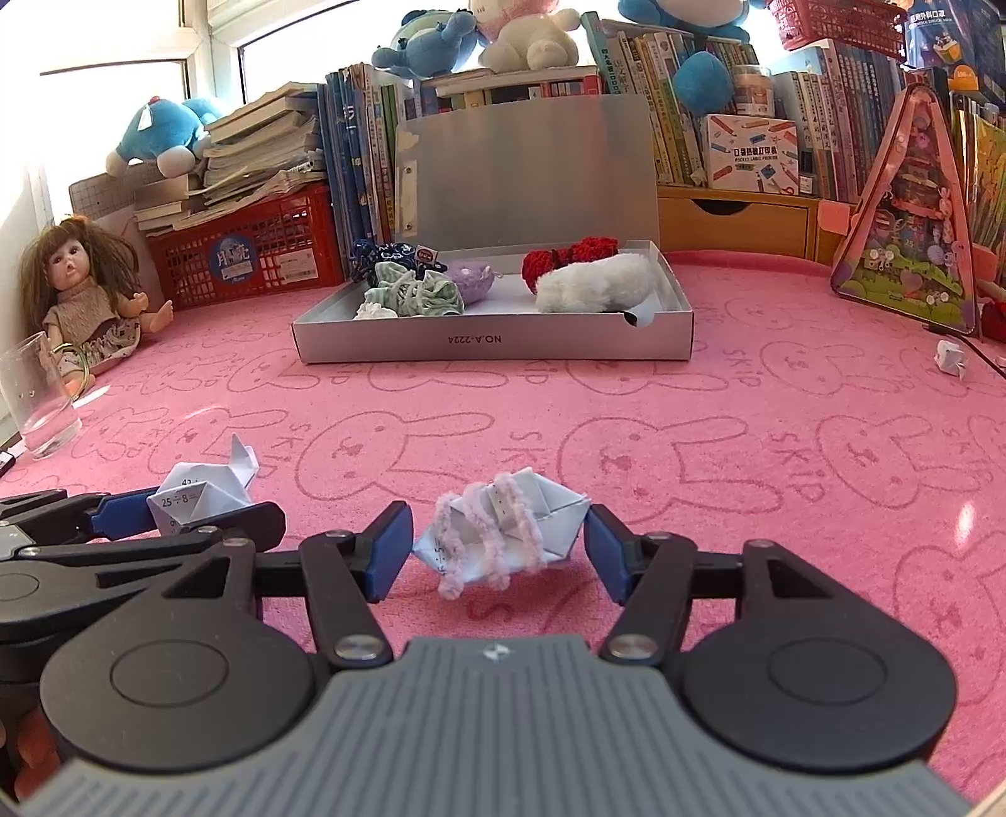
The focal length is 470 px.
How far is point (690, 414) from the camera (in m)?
0.243
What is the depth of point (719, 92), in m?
0.417
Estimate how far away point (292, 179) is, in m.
0.467
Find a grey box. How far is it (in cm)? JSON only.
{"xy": [511, 180], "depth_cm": 50.4}
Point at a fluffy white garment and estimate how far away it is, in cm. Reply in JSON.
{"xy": [620, 282], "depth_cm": 31.6}
